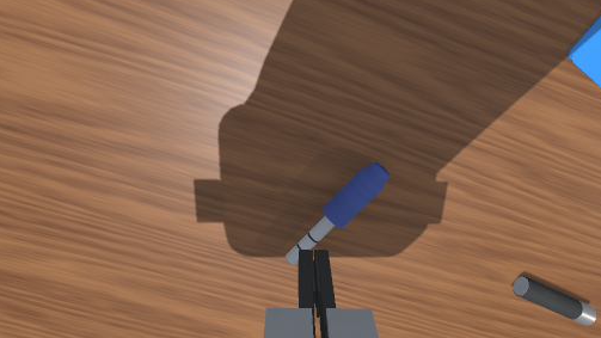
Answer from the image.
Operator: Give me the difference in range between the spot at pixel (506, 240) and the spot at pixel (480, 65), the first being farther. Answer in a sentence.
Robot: How much farther the spot at pixel (506, 240) is than the spot at pixel (480, 65) from the camera: 3.2 cm.
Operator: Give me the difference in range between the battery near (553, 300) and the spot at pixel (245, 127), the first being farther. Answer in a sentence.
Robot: How much farther the battery near (553, 300) is than the spot at pixel (245, 127) from the camera: 2.8 cm.
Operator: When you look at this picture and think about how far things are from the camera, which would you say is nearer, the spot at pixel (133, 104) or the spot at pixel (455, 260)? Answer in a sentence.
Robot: The nearer to the camera, of the spot at pixel (133, 104) and the spot at pixel (455, 260), is the spot at pixel (133, 104).
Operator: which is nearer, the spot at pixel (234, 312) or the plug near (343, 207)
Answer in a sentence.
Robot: Comparing the spot at pixel (234, 312) and the plug near (343, 207), the smaller distance from the camera belongs to the plug near (343, 207).
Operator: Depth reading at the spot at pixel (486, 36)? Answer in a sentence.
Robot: From the lens, the spot at pixel (486, 36) is about 16.6 cm away.
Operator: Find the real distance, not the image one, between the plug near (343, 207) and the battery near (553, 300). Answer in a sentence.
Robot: distance from the plug near (343, 207) to the battery near (553, 300) is roughly 12.0 cm
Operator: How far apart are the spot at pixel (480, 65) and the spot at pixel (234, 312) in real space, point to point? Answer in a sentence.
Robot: The spot at pixel (480, 65) and the spot at pixel (234, 312) sit about 16.4 cm from each other.
